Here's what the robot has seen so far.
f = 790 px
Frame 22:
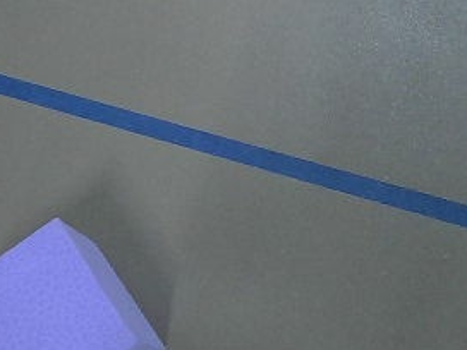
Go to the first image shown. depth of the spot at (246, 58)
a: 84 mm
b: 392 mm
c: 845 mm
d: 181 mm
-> b
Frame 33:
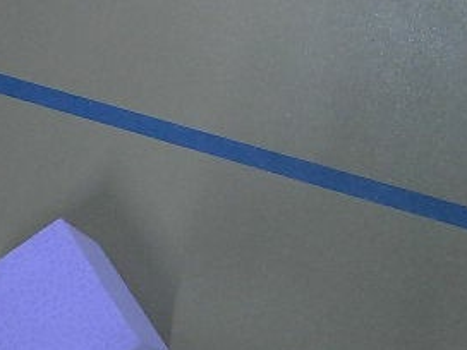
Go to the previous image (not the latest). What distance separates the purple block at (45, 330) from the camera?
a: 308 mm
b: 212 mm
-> a
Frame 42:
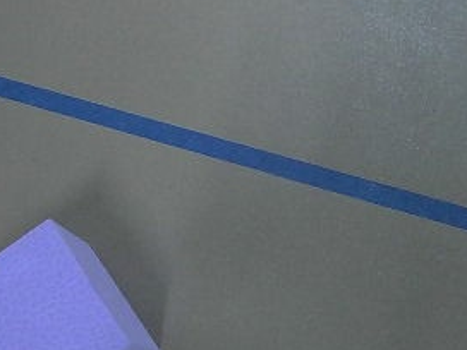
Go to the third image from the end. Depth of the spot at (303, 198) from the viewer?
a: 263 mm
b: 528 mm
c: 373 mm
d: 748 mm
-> c
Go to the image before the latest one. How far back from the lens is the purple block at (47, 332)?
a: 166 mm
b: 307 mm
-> b
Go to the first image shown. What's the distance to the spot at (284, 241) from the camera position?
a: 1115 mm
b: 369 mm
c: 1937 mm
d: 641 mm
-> b
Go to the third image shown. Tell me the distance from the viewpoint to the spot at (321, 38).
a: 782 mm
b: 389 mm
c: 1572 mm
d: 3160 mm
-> b
